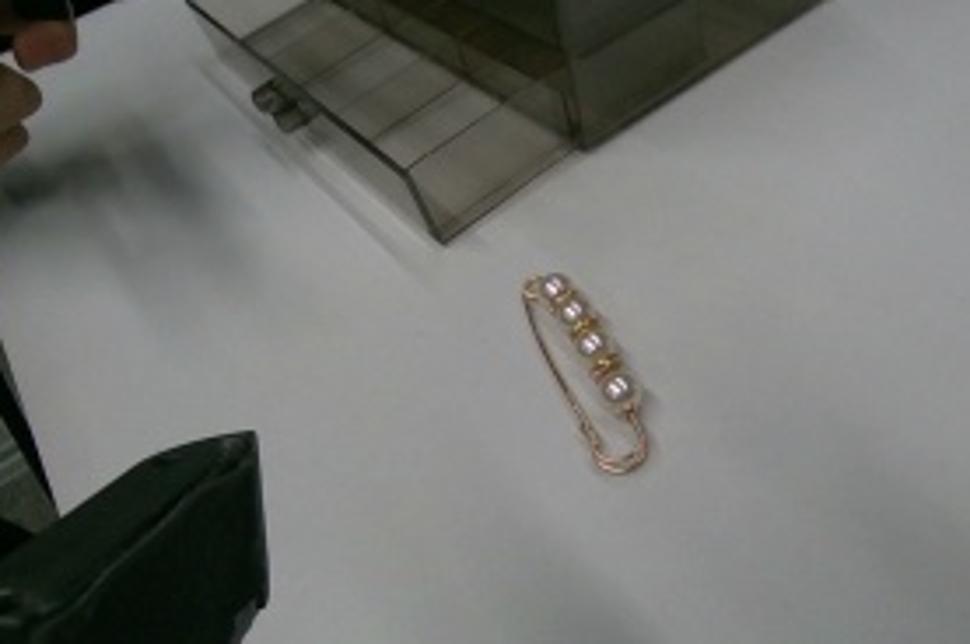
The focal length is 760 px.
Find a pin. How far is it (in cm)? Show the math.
Location: (551, 292)
Edges: (558, 386), (618, 357)
Apparent span = sqrt((618 - 558)^2 + (386 - 357)^2) = 67 px
True span ≈ 1.9 cm
Depth = focal length * true span / apparent span = 760 * 1.9 / 67 = 21.6 cm
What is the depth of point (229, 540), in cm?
7.1
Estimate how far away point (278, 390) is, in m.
0.24
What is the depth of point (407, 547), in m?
0.19
